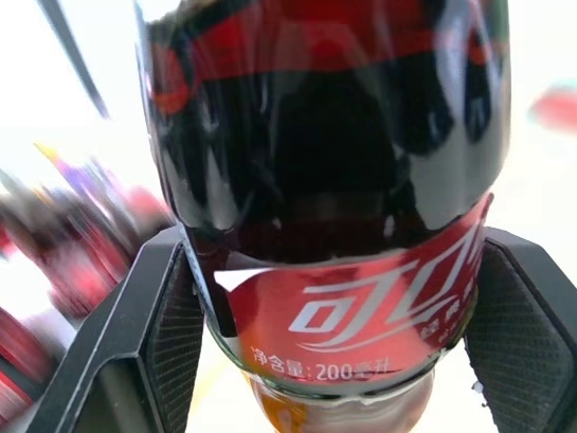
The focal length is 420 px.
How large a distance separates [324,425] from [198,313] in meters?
0.03

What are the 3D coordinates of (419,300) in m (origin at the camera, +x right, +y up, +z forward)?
(0.019, -0.012, 0.062)

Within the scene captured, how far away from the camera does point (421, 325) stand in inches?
2.54

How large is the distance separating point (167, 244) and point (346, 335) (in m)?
0.04

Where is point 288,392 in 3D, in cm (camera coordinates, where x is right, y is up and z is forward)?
(0.0, -2.8, 6.8)

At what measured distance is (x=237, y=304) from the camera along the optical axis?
0.06 metres

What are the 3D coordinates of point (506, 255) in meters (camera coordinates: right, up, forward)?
(0.037, -0.007, 0.072)

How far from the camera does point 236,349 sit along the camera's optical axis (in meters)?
0.07

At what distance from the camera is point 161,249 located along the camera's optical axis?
7.4cm

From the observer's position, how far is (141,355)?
0.188ft

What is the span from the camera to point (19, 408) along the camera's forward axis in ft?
0.58

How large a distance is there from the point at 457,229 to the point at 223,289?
1.34 inches

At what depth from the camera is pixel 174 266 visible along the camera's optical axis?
0.07 m

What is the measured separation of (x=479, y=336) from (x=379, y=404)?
23 mm

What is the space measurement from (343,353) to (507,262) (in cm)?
3.1

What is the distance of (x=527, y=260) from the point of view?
0.07 meters

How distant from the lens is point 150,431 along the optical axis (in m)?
0.06
